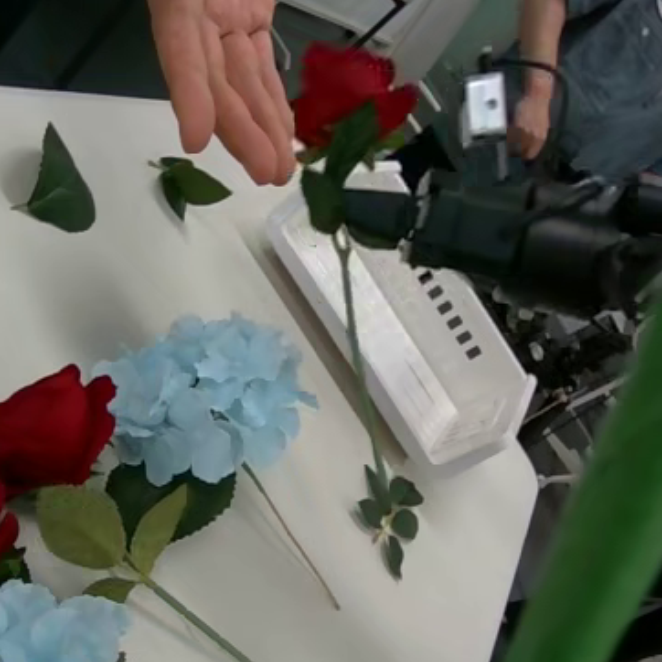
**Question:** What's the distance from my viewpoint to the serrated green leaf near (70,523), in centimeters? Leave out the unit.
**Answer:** 40.6

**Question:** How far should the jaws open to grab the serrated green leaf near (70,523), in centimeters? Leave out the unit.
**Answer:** 5.1

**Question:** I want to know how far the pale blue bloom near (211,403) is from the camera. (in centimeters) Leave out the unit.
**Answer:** 48.4

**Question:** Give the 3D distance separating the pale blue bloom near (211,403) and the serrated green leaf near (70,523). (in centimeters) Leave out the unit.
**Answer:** 12.9

